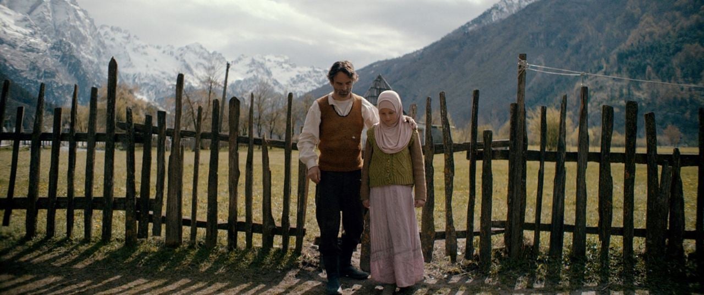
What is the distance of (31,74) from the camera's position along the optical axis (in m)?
6.52

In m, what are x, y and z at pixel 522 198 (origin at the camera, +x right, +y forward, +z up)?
(1.98, 4.92, -0.60)

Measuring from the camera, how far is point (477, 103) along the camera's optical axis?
494cm

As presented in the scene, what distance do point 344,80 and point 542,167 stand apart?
2.43m

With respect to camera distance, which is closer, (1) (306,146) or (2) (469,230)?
(1) (306,146)

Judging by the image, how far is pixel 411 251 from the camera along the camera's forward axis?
407 cm

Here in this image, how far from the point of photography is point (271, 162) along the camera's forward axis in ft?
78.3

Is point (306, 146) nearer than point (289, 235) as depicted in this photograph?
Yes

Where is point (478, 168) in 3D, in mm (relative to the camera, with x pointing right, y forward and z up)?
(5954, 19969, -999)

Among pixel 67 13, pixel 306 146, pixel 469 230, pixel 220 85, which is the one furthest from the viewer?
pixel 220 85

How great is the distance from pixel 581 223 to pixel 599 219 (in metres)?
0.26

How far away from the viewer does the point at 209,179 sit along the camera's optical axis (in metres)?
5.32

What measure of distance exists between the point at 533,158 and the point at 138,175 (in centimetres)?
1331

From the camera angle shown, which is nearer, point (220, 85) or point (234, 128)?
point (234, 128)

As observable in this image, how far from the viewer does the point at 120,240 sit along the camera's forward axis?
222 inches

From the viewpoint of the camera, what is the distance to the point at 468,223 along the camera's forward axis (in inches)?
196

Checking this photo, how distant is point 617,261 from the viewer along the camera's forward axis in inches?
189

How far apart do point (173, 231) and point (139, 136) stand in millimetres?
1295

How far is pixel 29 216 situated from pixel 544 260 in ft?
21.5

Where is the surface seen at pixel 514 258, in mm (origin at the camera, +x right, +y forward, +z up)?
(1894, 4934, -1298)

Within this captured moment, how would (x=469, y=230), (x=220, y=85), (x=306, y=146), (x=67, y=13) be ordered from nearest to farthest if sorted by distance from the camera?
(x=306, y=146), (x=469, y=230), (x=67, y=13), (x=220, y=85)

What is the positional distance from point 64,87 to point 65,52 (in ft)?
139

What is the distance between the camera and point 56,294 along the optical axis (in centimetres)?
408
